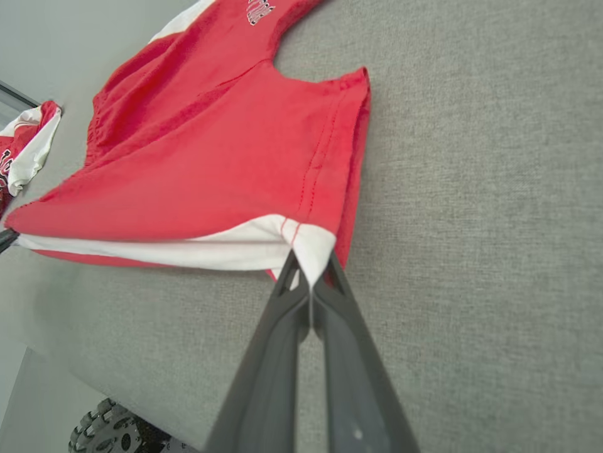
Of point (240, 106) and point (480, 304), nearest the camera position is point (480, 304).
When point (179, 197) and point (559, 352) are compared by camera distance, the farther is point (179, 197).
Point (212, 240) sits 17.3 centimeters from the camera.
Of point (90, 284) and point (503, 318), the shallower in depth is point (503, 318).
The actual distance between point (212, 240) and point (90, 284) is close to 17.9 centimeters.
Measured point to point, point (503, 318) and point (179, 197) are 19.0 centimeters apart.
